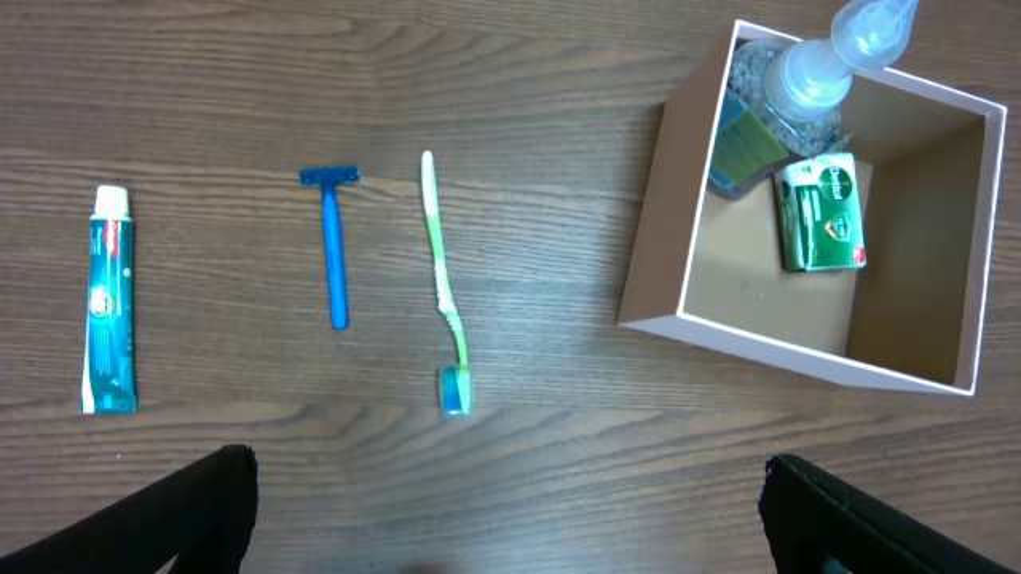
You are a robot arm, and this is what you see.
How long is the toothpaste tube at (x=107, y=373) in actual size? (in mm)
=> 146
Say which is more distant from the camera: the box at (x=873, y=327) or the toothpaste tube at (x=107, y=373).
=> box
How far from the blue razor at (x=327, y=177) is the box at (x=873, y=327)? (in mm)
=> 411
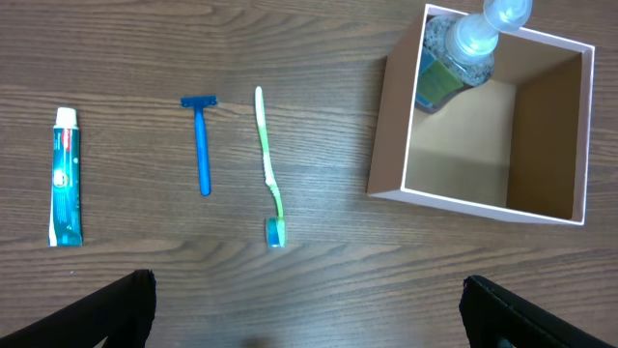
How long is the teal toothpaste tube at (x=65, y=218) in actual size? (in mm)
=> 146
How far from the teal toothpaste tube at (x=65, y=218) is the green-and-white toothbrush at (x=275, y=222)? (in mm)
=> 221
